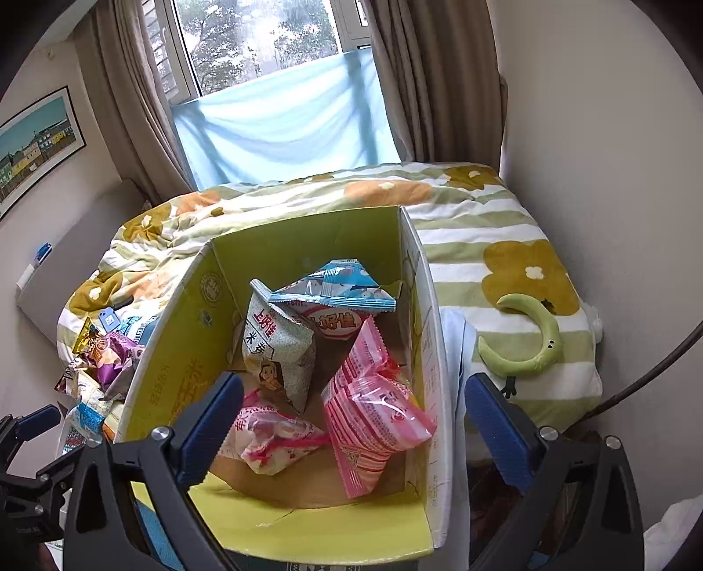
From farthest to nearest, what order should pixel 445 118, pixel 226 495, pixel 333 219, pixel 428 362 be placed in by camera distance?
1. pixel 445 118
2. pixel 333 219
3. pixel 226 495
4. pixel 428 362

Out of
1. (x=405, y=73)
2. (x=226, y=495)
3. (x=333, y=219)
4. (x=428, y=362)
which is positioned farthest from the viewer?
(x=405, y=73)

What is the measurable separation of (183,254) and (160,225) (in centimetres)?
31.4

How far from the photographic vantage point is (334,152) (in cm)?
130.7

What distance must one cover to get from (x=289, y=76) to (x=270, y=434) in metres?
1.511

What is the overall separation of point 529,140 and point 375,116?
775mm

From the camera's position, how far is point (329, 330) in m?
0.261

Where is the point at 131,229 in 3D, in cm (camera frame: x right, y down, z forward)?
(-112.9, -35.6, 99.6)

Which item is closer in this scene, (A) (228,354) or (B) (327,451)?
(B) (327,451)

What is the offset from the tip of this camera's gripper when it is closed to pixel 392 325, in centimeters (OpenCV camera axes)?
(4.5, -0.6, 18.2)

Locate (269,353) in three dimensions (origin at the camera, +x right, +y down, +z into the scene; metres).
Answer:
(-0.073, 0.048, 0.229)

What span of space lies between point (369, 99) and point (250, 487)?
59.19 inches

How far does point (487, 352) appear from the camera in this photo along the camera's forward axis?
446mm

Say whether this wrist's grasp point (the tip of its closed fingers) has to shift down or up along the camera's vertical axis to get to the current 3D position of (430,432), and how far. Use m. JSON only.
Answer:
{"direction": "down", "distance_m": 0.039}

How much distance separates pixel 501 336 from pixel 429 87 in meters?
1.110

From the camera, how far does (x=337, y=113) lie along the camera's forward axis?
1.159 metres

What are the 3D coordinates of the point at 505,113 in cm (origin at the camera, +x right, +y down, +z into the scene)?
(69.6, -84.5, 85.6)

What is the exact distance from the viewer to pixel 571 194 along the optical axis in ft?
1.889

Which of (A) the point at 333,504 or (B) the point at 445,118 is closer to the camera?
(A) the point at 333,504

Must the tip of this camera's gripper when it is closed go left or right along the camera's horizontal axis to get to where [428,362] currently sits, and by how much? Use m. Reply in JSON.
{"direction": "right", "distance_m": 0.049}

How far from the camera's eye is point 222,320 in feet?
1.035

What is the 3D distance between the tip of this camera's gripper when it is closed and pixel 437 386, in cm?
5.3

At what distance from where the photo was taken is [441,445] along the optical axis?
0.121 metres

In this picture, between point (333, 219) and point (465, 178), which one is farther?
point (465, 178)

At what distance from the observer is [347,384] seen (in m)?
0.181

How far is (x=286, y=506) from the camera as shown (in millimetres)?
190

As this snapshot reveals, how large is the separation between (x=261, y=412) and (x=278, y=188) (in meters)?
1.082
